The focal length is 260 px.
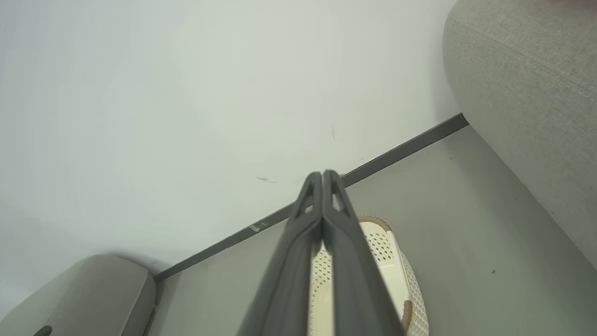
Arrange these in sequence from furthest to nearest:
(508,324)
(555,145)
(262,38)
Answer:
(262,38) → (508,324) → (555,145)

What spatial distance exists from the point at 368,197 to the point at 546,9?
1.746 feet

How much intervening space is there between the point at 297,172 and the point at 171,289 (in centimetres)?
80.8

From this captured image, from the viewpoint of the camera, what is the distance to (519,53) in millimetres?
249

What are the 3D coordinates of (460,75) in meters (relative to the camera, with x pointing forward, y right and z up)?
(0.391, 0.253, 0.144)

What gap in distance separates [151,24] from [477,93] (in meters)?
0.582

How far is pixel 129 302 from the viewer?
0.966 metres

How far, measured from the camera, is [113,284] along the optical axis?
981 millimetres

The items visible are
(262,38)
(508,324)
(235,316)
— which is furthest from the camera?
(235,316)

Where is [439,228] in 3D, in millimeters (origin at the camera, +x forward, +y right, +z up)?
(524, 292, -127)

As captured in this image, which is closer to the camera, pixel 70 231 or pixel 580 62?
pixel 580 62

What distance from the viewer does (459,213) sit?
51.8cm

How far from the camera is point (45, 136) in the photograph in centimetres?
69.5

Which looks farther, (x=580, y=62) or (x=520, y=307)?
(x=520, y=307)

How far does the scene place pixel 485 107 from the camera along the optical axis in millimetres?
344

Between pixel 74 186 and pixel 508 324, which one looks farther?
pixel 74 186

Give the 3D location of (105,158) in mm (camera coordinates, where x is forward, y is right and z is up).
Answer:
(747, -546, 28)

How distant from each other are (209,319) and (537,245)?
2.881ft

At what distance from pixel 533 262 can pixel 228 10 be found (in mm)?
681

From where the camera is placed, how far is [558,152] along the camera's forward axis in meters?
0.221

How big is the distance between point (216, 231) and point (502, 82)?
3.083 ft

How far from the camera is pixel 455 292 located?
1.428ft

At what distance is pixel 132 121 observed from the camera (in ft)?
2.161
